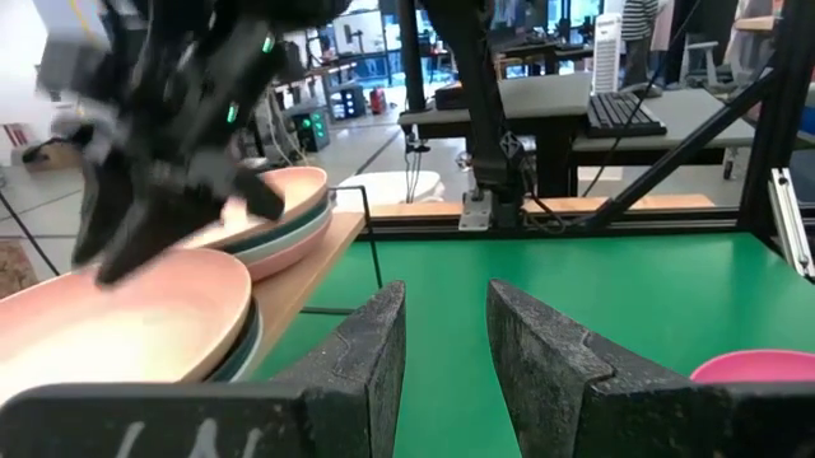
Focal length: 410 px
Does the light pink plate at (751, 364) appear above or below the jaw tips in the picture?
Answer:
In the picture, the light pink plate at (751, 364) is below the jaw tips.
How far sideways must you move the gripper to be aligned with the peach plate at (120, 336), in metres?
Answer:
Roughly 0.200 metres to the left.
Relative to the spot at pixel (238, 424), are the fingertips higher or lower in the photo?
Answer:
In the photo, the fingertips appear higher than the spot at pixel (238, 424).
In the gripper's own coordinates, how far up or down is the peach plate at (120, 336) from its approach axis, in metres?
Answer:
In the gripper frame, the vertical correction needed to align with the peach plate at (120, 336) is 0.100 metres down.
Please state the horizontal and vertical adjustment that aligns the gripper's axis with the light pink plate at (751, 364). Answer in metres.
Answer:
The alignment correction needed for the light pink plate at (751, 364) in the gripper frame is 0.305 metres to the right and 0.189 metres down.
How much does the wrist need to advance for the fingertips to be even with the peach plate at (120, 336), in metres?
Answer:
Close to 0.130 metres.
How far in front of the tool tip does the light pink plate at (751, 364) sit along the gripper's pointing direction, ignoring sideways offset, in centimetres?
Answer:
The light pink plate at (751, 364) is 21.8 centimetres ahead.
